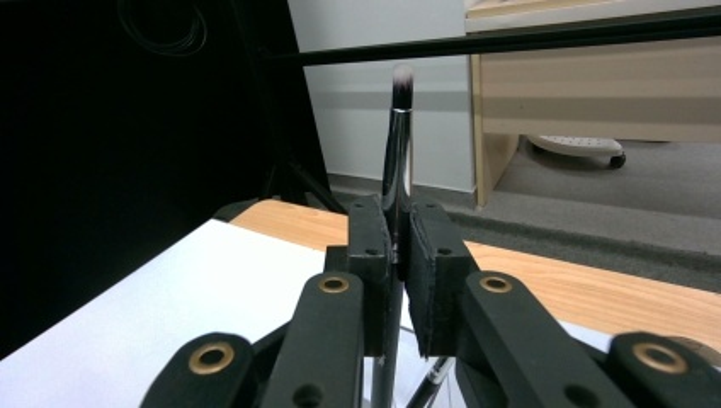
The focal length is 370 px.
Q1. How much distance separates the camera from the brush near (397, 135)?
[A] 10 centimeters
[B] 18 centimeters
A1. A

Q2. Work out how far pixel (590, 130) is from the camera's viewpoint.
[A] 471 centimeters
[B] 116 centimeters
[C] 233 centimeters
A2. B

Q3. Depth reading at pixel (288, 138)?
[A] 150 centimeters
[B] 97 centimeters
[C] 41 centimeters
[D] 63 centimeters
A3. A

Q4. Find the depth of pixel (614, 310).
[A] 63 centimeters
[B] 31 centimeters
A4. B

Q5. Tell me how far it is between pixel (614, 310) and the brush near (397, 135).
[A] 49 centimeters
[B] 32 centimeters
[C] 75 centimeters
A5. B

Q6. Which of these is closer to the viewer: pixel (261, 82) or pixel (551, 96)?
[A] pixel (261, 82)
[B] pixel (551, 96)
A6. B

